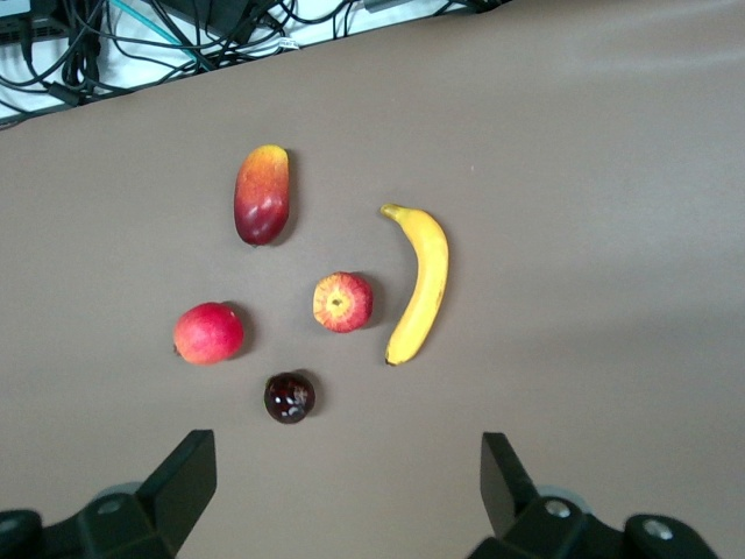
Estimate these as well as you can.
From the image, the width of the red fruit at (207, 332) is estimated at 7.9 cm.
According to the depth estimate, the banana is 51.3 cm from the camera.
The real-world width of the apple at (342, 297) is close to 6.5 cm.
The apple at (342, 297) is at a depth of 50.0 cm.
